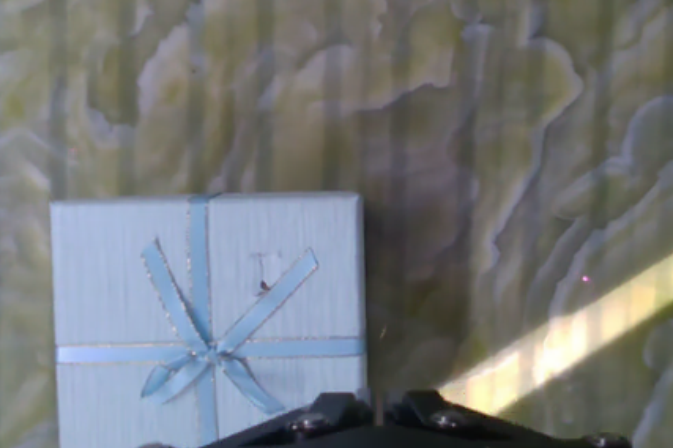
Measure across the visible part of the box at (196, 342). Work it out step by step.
Physical size: about 14.2 cm
Endpoints: (57, 348), (363, 336)
Size in pixels = sqrt((363 - 57)^2 + (348 - 336)^2) = 306 px
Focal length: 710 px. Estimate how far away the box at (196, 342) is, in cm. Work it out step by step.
Distance = focal length * physical size / size in pixels = 710 * 14.2 / 306 = 32.9 cm
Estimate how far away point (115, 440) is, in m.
0.34
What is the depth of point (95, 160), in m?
0.40
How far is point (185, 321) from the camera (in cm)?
33.2
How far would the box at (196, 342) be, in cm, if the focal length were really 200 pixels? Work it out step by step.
Distance = focal length * physical size / size in pixels = 200 * 14.2 / 306 = 9.3 cm
